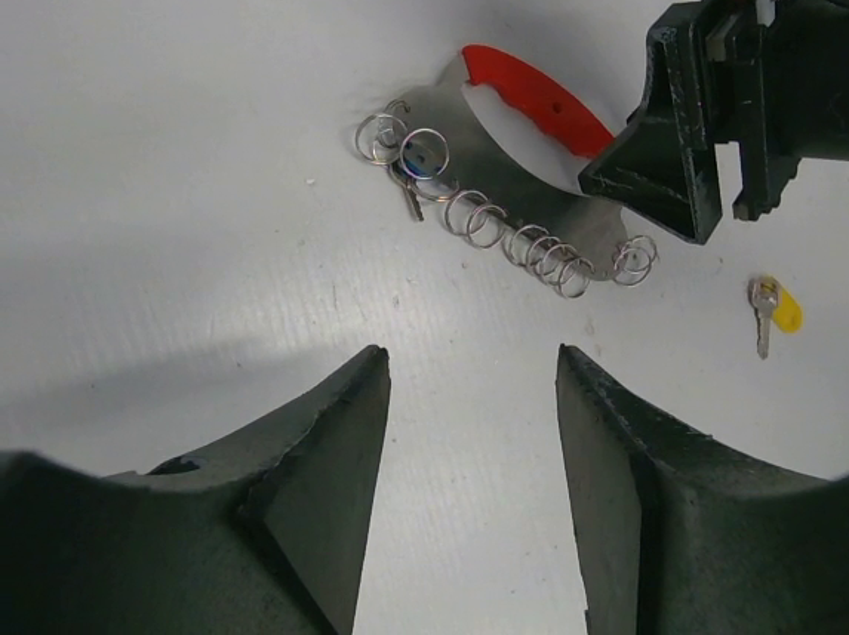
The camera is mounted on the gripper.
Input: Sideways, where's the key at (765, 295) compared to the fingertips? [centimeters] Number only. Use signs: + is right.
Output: 18.9
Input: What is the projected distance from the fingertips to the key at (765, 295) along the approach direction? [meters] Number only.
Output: 0.159
